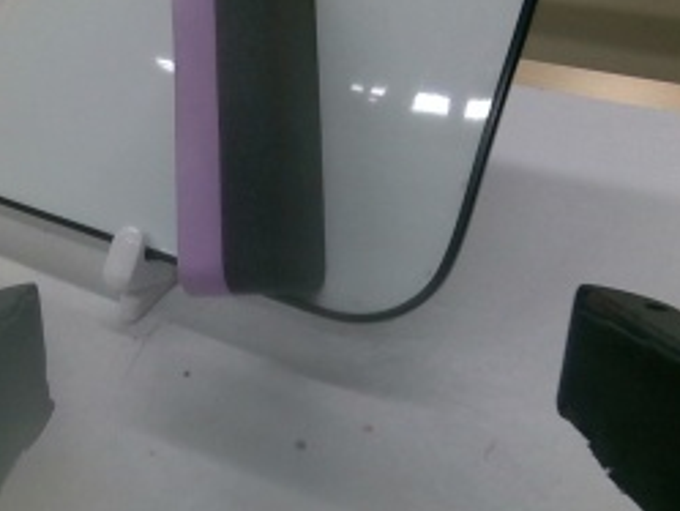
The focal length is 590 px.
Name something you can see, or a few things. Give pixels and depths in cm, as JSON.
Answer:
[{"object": "eraser", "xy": [249, 118], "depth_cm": 15.0}]

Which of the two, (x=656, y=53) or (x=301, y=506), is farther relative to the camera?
(x=656, y=53)

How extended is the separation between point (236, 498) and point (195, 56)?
0.121 meters

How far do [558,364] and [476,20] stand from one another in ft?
0.382

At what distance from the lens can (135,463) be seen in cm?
16.7

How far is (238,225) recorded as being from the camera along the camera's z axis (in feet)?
0.485

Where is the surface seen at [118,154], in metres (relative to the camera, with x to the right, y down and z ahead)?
(-0.080, -0.037, 0.205)

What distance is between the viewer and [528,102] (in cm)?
37.2

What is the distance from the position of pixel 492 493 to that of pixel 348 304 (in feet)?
0.220

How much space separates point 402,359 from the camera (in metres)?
0.210

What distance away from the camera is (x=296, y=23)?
0.573ft

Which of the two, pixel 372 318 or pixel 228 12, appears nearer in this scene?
pixel 228 12

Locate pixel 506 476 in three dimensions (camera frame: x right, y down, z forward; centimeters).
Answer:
(4.7, 6.4, 17.9)

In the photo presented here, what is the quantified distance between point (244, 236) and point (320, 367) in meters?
0.072

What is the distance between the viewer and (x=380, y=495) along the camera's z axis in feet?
0.555

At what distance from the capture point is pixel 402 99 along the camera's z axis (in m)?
0.185

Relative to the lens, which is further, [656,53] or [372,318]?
[656,53]

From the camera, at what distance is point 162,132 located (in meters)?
0.202
